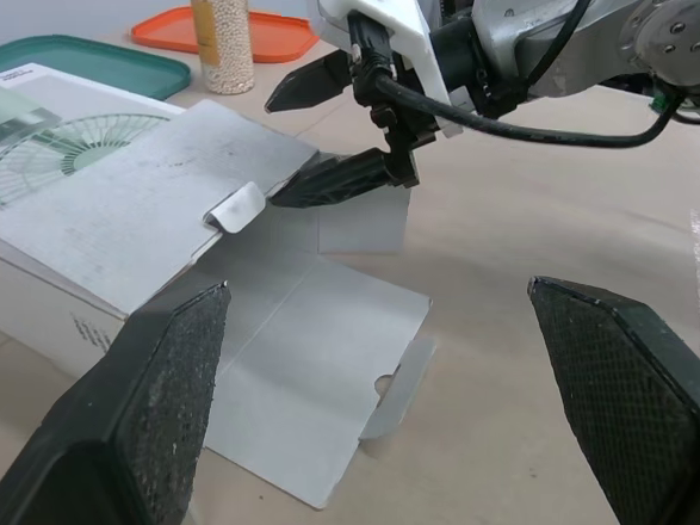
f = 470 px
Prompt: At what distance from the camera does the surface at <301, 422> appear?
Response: about 0.23 m

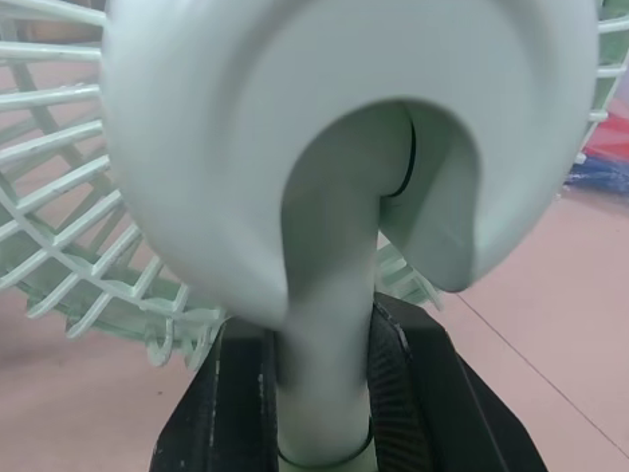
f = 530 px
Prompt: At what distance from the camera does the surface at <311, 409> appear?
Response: about 0.09 m

